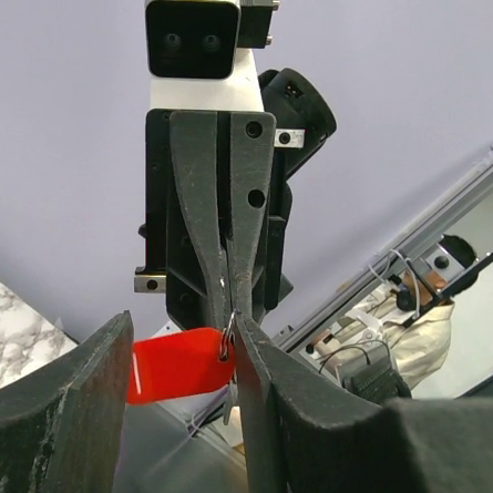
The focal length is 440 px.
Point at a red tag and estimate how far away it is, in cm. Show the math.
Pixel: (174, 366)
Edge pixels: (172, 335), (183, 396)
Size in pixels = sqrt((183 - 172)^2 + (396 - 335)^2) = 62 px
Real size ≈ 2.1 cm
Depth = focal length * real size / size in pixels = 440 * 2.1 / 62 = 14.9 cm
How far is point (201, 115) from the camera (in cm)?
19.5
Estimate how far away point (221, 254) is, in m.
0.18
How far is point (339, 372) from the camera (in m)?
0.72
